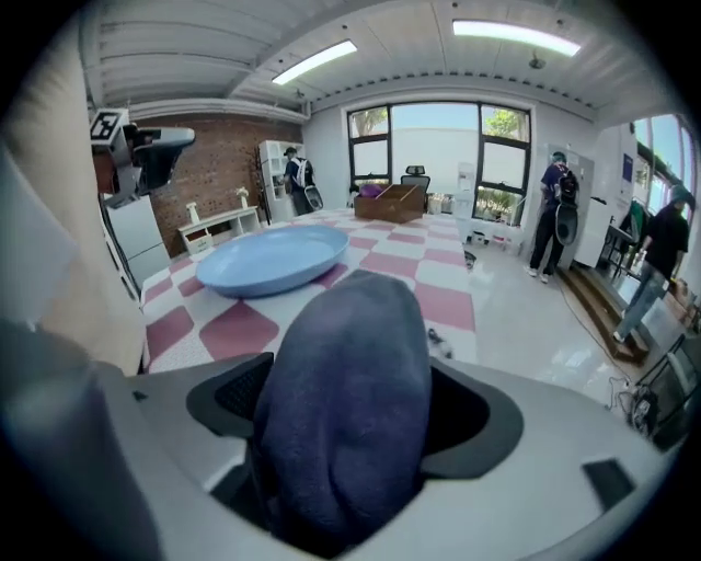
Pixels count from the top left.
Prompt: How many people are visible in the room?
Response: There are three people visible in the room.

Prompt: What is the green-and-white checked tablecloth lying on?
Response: The checked tablecloth is pink and white, not green and white, and it covers a table.

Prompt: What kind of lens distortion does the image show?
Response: Wide-angle fisheye distortion

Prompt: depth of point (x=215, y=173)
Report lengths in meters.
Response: roughly 2.02 m

